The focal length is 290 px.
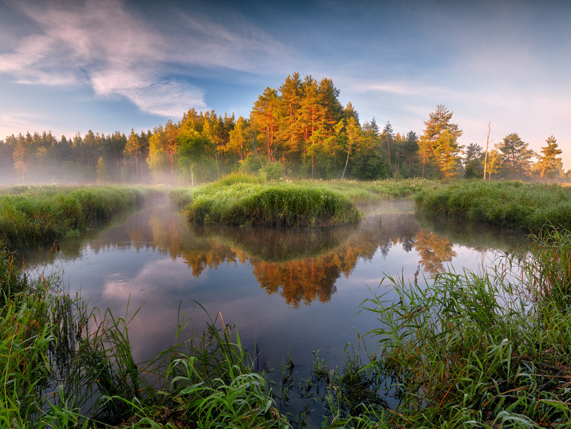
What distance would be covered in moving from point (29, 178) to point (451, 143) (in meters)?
77.8

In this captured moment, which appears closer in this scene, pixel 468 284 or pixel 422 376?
pixel 422 376

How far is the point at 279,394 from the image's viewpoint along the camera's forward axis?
8.30 ft

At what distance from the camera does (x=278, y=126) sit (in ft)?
120

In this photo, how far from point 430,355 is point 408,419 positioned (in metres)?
0.72

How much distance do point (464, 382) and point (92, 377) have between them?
120 inches

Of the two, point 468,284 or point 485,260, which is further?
point 485,260

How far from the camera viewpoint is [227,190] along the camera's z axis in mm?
14244

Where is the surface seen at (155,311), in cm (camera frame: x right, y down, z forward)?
(-190, 140, 409)

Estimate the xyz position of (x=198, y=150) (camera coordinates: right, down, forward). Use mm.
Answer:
(-11137, -8088, 36150)

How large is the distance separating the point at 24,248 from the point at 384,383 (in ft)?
28.0

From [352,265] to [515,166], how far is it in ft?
221

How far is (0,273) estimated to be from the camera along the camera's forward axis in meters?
3.72

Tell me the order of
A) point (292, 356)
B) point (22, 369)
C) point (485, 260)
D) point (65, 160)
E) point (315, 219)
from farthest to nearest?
1. point (65, 160)
2. point (315, 219)
3. point (485, 260)
4. point (292, 356)
5. point (22, 369)

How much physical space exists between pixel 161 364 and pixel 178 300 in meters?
1.86

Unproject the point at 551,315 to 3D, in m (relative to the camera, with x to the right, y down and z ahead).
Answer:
(2.58, 0.99, 3.02)

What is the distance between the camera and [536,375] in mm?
2145

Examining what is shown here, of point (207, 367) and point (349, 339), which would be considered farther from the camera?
point (349, 339)

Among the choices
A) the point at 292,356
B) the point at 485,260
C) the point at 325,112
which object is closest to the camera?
the point at 292,356

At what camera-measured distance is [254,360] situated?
9.81ft

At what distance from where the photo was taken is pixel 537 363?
2.34 m

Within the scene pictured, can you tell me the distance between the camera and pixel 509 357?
218 centimetres

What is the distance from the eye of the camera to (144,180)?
64.5 meters
